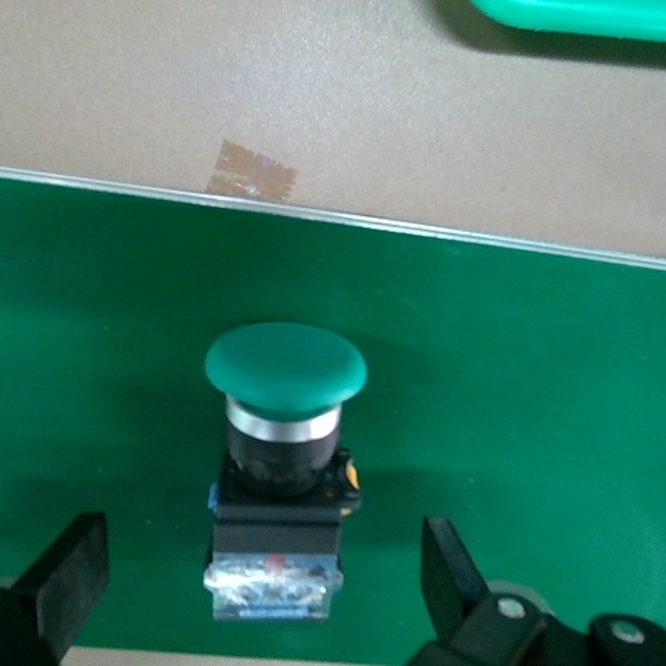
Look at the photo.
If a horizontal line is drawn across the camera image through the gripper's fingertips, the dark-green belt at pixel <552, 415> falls above it.
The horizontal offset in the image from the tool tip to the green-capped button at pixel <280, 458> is 5 mm right.
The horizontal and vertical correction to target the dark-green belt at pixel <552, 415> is 84 mm right and 36 mm up.
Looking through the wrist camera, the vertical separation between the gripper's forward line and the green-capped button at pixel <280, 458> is 33 mm up.
